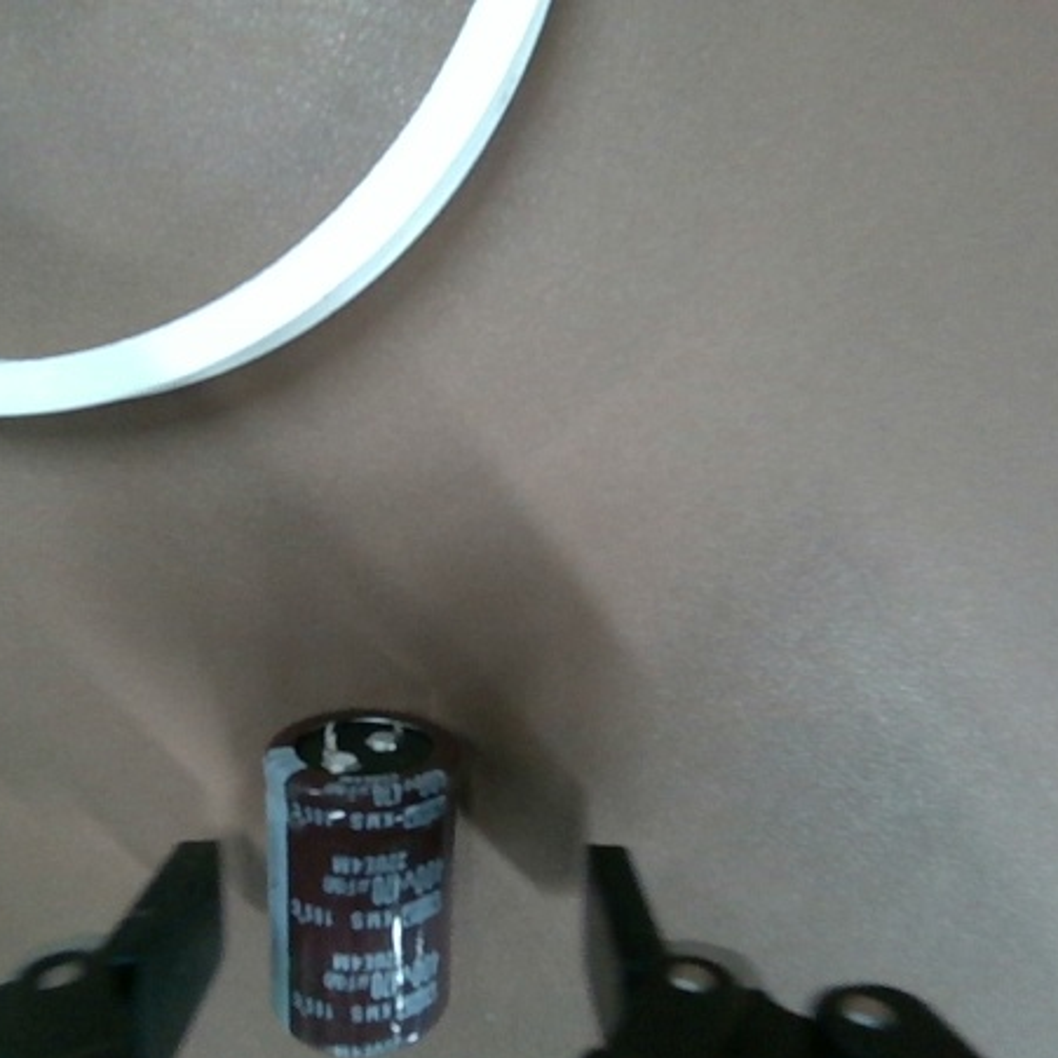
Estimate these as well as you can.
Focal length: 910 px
longest extent of the capacitor at x=362, y=880: 5.3cm
the capacitor at x=362, y=880 real width: 2.8cm
distance from camera to the capacitor at x=362, y=880: 13.4cm
